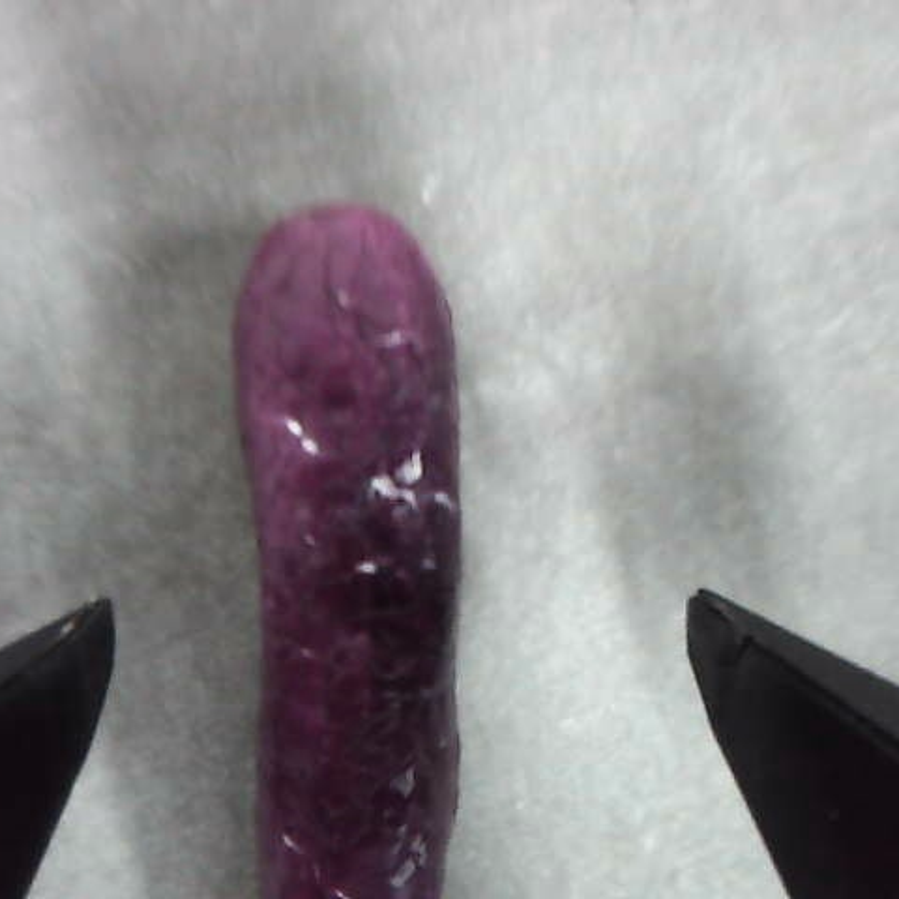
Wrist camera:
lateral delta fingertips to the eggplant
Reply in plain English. Roughly 0.3 in left.
